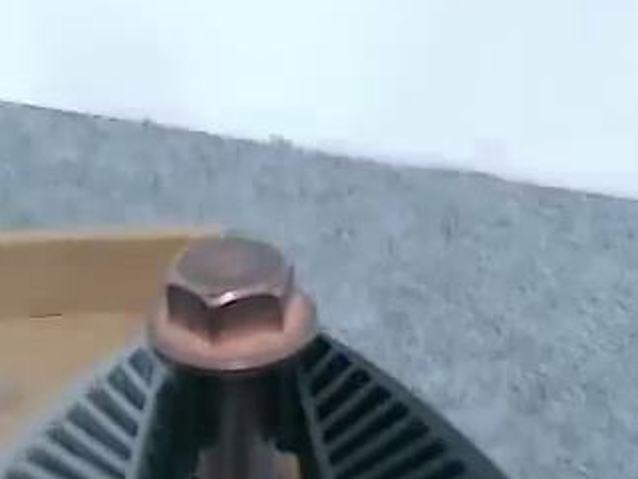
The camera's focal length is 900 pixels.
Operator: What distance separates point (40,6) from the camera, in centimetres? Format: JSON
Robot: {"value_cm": 43}
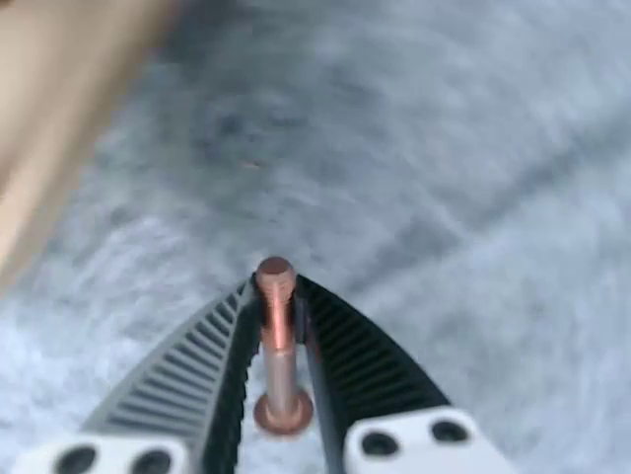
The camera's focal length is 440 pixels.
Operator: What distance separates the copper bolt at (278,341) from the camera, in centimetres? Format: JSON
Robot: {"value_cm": 12}
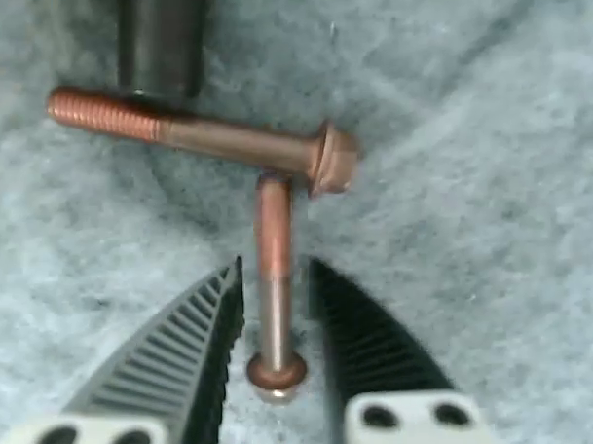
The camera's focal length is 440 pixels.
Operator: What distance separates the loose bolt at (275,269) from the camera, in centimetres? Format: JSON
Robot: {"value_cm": 12}
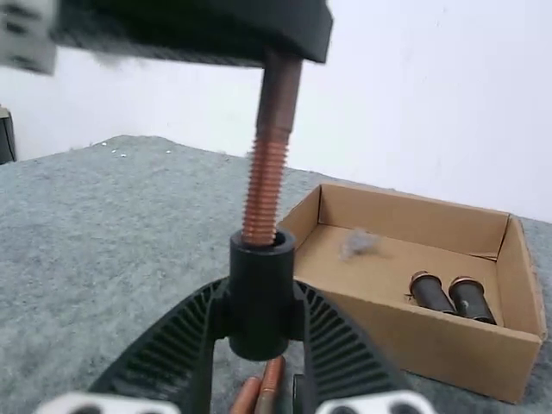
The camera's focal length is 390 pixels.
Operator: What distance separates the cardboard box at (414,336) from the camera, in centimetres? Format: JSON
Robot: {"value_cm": 20}
